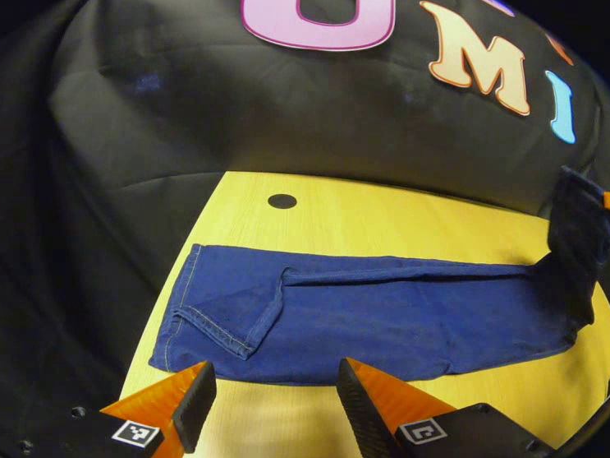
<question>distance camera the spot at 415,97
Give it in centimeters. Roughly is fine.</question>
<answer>Roughly 43 centimeters.</answer>
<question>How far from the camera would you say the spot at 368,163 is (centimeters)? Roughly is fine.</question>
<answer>It's roughly 55 centimeters from the lens.</answer>
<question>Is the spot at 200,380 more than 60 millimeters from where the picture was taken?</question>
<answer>yes</answer>
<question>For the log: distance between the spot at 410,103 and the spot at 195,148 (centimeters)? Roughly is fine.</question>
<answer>Just about 47 centimeters.</answer>
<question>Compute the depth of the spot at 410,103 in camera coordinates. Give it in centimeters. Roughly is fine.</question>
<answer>The depth is 44 centimeters.</answer>
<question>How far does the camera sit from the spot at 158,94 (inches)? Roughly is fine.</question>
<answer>Estimated at 17 inches.</answer>
